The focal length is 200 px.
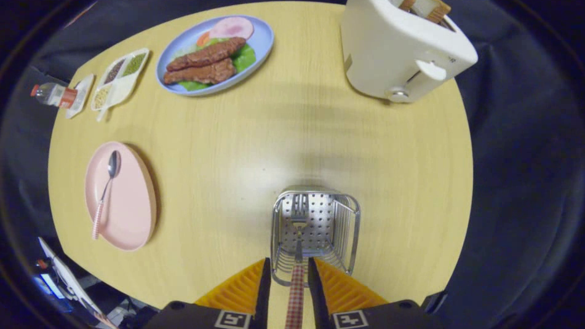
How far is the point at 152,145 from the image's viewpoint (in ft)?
0.87

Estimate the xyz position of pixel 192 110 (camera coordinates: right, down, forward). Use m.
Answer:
(-0.155, -0.100, 0.272)

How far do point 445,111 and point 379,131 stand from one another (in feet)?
0.58

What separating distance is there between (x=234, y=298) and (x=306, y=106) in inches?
10.73

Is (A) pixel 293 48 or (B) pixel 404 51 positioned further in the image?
(A) pixel 293 48

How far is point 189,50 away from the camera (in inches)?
10.22

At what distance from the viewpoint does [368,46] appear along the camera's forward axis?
170 mm

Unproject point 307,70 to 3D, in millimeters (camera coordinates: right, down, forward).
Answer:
(23, -172, 281)

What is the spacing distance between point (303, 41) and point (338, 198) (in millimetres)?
305

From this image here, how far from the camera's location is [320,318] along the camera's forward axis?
0.195 ft

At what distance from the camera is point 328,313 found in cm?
6.3

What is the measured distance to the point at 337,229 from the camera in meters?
0.25

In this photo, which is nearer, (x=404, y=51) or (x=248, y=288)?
(x=248, y=288)

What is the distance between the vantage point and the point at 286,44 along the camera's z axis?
0.929 feet

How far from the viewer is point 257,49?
26.9cm

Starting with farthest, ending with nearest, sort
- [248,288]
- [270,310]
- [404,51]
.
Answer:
[270,310]
[404,51]
[248,288]

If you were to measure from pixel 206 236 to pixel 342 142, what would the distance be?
0.25 m

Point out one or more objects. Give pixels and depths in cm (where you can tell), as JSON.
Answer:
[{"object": "pink plate", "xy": [120, 197]}, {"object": "white toaster", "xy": [400, 50], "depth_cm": 14.4}, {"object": "divided dish", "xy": [119, 78]}, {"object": "tabletop", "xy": [261, 136], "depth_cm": 27.3}, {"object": "fork", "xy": [296, 272]}, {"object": "wire cutlery holder", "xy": [315, 231]}]
